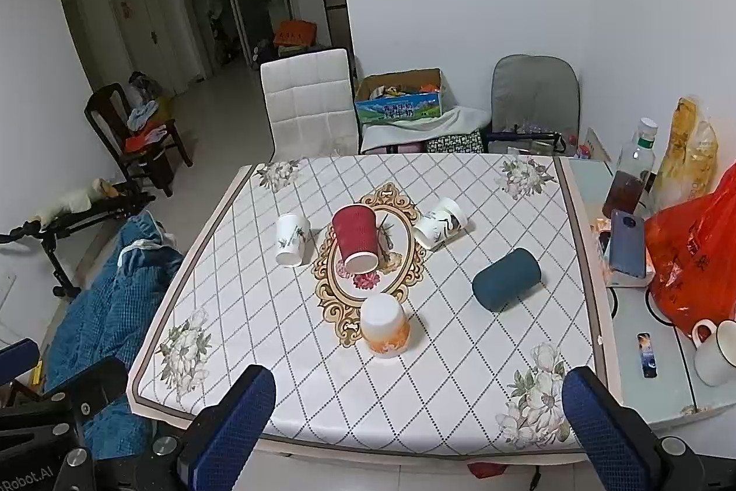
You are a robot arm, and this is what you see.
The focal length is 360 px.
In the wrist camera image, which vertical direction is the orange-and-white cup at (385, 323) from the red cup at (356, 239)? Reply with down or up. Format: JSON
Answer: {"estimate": "down"}
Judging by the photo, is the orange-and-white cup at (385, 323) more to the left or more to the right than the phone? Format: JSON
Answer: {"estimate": "left"}
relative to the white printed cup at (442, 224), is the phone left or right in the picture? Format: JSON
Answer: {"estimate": "right"}
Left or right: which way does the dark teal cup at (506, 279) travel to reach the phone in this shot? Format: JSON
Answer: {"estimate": "right"}
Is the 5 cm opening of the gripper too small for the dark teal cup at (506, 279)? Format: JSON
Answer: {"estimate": true}
